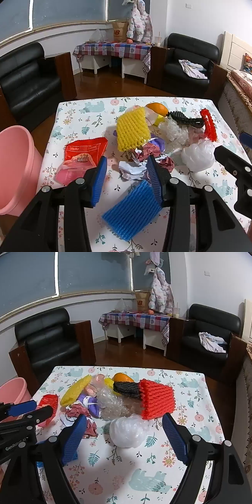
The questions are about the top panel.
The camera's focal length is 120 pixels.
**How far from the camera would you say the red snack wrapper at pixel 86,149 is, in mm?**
203 mm

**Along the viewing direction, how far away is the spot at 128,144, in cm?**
17 cm

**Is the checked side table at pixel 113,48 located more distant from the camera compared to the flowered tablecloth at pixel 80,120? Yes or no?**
yes

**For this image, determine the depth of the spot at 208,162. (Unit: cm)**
16 cm

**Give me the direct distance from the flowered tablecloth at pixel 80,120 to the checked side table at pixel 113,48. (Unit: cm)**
148 cm

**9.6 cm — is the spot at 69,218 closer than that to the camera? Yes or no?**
yes

